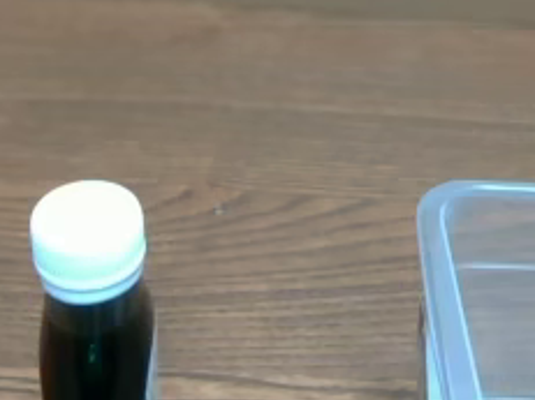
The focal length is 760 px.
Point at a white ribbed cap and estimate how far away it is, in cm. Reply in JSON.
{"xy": [89, 213], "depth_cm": 20.0}
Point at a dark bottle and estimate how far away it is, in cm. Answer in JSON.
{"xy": [100, 366], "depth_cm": 20.2}
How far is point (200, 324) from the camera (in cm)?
31.8
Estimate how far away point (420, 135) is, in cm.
46.4
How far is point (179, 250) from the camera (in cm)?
35.6
